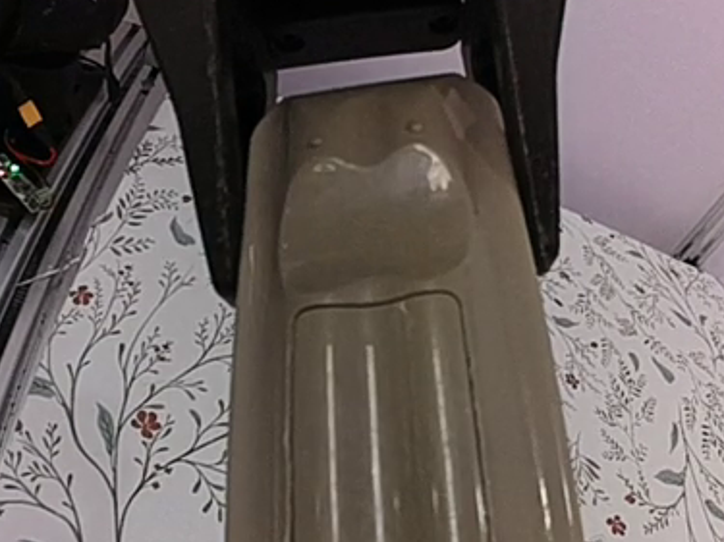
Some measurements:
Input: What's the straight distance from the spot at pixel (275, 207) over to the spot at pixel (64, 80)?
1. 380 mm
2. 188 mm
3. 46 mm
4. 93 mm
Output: 1
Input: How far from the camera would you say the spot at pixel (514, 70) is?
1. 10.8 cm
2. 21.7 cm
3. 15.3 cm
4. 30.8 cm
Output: 1
